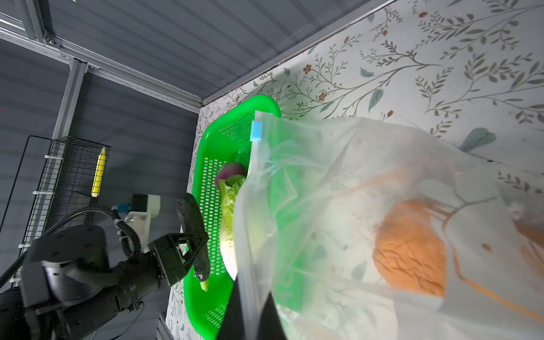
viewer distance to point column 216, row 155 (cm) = 51
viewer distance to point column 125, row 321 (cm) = 64
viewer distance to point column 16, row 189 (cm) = 46
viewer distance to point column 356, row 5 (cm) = 37
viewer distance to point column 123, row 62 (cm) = 59
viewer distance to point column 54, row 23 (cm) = 45
